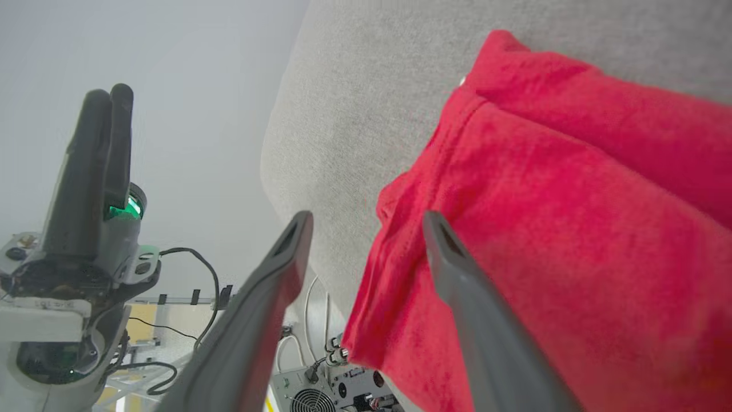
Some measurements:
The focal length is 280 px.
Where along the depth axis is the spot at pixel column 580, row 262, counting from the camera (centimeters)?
Around 11 centimeters.
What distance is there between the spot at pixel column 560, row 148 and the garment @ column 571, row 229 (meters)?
~0.03 meters
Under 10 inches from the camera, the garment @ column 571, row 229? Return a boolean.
true
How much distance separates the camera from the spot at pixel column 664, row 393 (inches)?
It's about 3 inches away.
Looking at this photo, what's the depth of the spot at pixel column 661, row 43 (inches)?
The spot at pixel column 661, row 43 sits about 4 inches away.
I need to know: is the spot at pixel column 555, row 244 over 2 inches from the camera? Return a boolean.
true
